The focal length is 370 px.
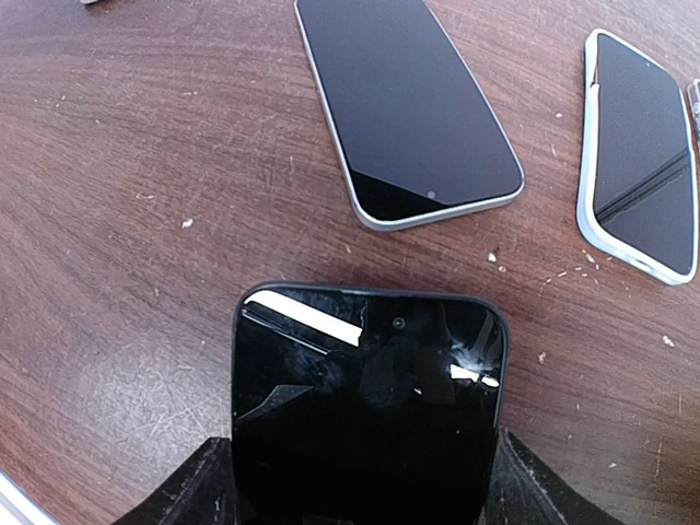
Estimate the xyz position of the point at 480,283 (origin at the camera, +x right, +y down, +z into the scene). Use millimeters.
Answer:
(48, 9, 136)

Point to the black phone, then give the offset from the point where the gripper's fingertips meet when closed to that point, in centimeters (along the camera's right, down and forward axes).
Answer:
(371, 405), offset (0.2, -1.8, -0.3)

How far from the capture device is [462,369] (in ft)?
0.30

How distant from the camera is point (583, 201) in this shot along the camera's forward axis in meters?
0.14

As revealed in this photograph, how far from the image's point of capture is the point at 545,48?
173mm

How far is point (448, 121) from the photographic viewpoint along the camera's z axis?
0.14 meters

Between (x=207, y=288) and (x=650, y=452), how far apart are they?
20.7 centimetres

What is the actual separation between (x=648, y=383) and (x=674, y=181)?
104mm

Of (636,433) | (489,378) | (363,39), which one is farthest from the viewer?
(363,39)

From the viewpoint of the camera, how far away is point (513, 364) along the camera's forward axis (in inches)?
5.04

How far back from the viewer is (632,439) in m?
0.12

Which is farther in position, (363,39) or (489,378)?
(363,39)

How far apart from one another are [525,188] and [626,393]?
102 millimetres

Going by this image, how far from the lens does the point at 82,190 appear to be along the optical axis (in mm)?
141

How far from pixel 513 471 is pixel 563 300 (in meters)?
0.08

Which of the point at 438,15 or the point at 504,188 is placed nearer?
the point at 504,188

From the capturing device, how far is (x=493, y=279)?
0.14 meters

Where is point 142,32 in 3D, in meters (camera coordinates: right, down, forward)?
(-0.128, -0.137, 0.169)
